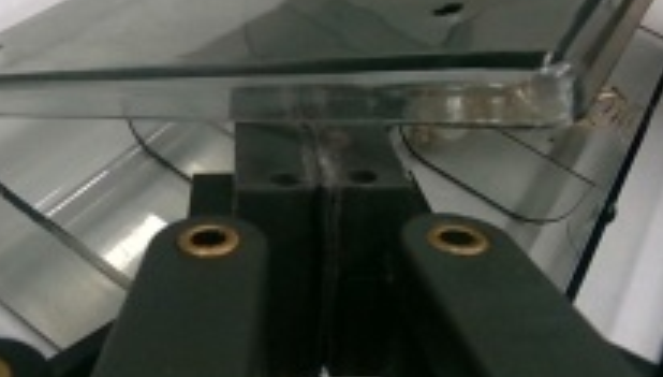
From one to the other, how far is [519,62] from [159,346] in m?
0.050

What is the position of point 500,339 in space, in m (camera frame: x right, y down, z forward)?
(0.015, 0.014, 0.065)

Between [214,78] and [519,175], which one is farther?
[519,175]

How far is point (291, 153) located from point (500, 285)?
3.4cm

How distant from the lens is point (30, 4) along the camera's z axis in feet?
0.752

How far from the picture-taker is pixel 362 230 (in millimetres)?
86

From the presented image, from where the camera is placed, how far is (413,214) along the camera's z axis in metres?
0.087

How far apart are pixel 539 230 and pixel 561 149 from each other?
4.2 centimetres

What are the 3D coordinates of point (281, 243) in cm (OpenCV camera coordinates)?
(-0.6, 0.7, 8.5)

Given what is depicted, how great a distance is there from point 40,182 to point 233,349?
0.140 m

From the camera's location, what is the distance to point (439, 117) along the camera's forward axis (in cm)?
8.7

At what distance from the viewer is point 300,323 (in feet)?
0.283

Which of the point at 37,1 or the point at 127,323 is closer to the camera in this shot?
the point at 127,323

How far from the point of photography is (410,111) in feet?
0.290

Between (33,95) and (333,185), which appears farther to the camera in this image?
(33,95)

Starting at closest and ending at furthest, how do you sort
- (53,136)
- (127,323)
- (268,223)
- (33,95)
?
(127,323) < (268,223) < (33,95) < (53,136)

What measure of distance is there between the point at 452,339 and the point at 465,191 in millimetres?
157

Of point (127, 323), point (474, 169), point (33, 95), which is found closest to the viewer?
point (127, 323)

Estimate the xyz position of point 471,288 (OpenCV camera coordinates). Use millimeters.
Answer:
(14, 10, 72)

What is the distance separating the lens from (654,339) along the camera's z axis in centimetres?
20.4

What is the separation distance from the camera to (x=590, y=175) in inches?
9.43

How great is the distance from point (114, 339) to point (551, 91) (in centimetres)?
5.3

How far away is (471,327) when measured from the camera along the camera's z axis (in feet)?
0.218
